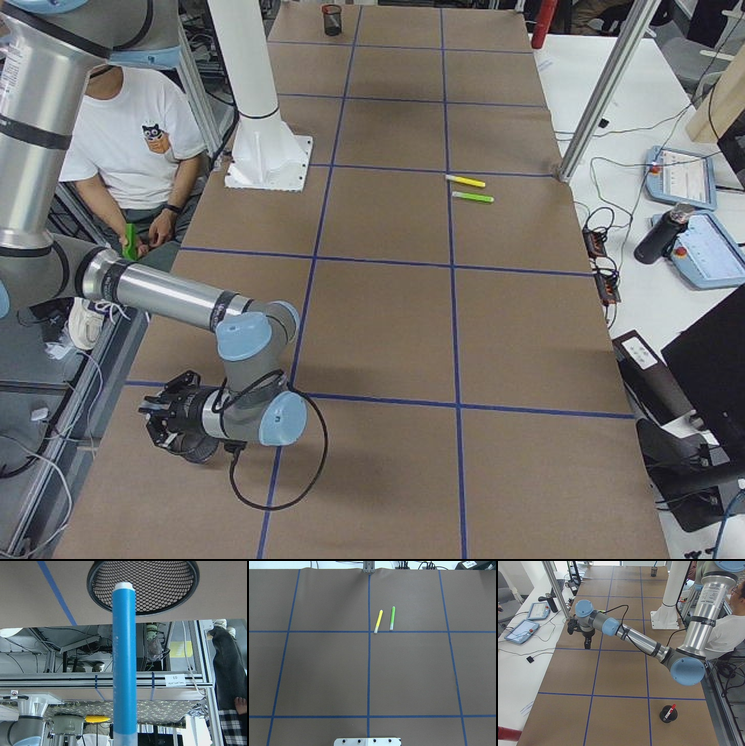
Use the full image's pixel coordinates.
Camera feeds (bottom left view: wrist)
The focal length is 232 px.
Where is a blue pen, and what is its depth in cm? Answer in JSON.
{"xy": [124, 669], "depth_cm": 13.9}
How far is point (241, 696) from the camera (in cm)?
166.5
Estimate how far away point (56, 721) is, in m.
1.729
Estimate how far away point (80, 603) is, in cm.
38.3
